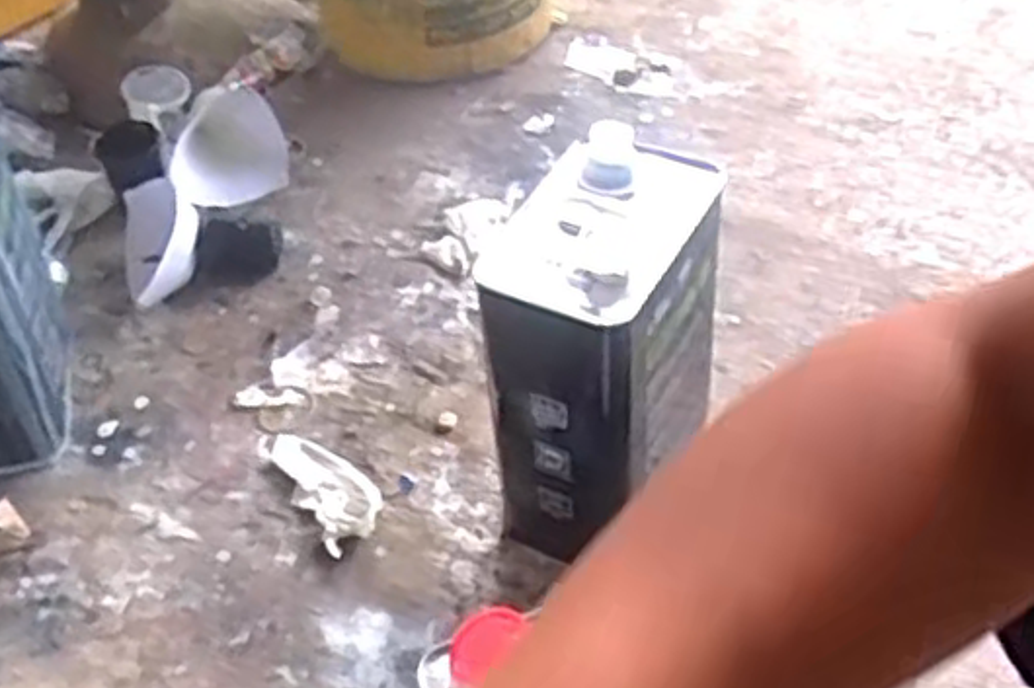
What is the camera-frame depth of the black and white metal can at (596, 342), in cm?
84.0
